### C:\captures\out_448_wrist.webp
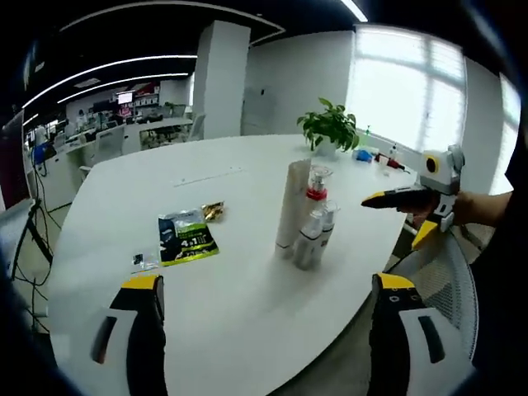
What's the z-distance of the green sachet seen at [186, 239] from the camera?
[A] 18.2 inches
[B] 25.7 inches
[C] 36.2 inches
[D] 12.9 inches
[D]
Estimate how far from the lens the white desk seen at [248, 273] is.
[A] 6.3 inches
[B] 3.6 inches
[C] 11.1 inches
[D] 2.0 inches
[C]
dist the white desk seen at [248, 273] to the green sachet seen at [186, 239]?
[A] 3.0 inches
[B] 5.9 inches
[B]
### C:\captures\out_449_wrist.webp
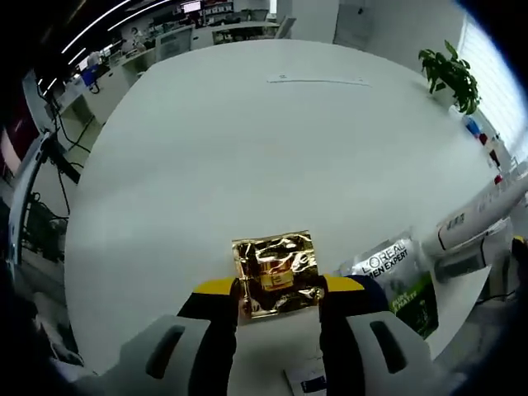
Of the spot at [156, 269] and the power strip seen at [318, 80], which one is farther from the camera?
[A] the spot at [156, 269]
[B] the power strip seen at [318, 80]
[B]
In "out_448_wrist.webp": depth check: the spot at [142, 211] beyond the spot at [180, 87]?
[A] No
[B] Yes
[A]
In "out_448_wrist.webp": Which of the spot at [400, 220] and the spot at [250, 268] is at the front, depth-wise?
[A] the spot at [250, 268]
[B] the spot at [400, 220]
[A]
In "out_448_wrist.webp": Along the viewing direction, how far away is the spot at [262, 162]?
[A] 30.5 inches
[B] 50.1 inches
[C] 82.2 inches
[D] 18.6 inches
[A]
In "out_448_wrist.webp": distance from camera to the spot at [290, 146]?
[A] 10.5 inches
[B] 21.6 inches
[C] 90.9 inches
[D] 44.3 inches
[D]
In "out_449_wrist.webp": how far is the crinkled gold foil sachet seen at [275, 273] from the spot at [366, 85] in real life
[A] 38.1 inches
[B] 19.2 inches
[B]
